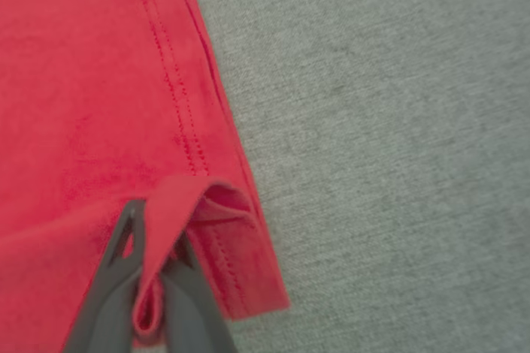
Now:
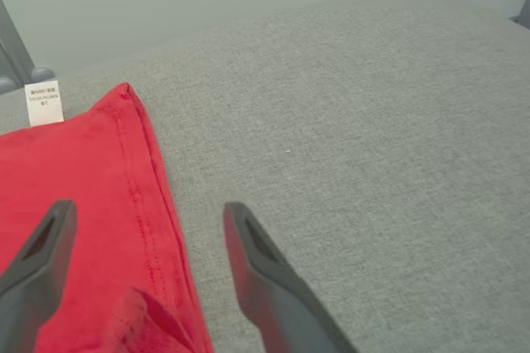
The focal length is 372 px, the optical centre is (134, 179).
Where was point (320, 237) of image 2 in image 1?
[397, 22]
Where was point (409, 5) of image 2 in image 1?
out of view
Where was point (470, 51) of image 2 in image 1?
out of view
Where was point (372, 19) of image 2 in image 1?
out of view
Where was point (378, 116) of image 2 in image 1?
out of view
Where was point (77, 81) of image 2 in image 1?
out of view
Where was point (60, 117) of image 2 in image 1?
out of view
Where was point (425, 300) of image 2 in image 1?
out of view
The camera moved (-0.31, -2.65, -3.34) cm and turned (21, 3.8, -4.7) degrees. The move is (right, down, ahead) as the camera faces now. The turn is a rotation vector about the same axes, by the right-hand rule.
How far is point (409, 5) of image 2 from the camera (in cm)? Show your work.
Same point in image 1: out of view, so can't triangulate
Depth by eye ≈ 31.7 cm
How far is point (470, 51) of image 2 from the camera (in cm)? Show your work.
Same point in image 1: out of view, so can't triangulate
Depth by eye ≈ 25.7 cm
